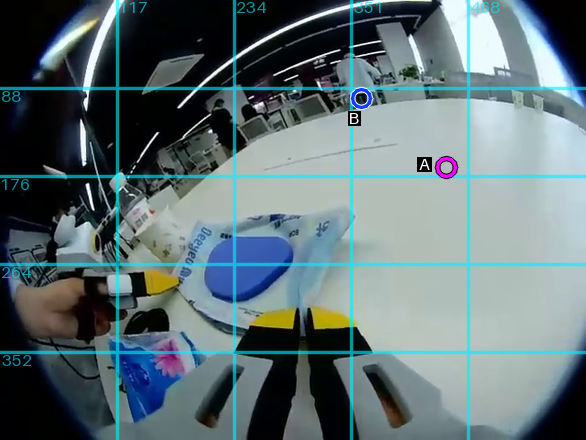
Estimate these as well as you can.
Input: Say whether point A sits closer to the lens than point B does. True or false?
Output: true
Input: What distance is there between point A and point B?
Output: About 253.9 cm.
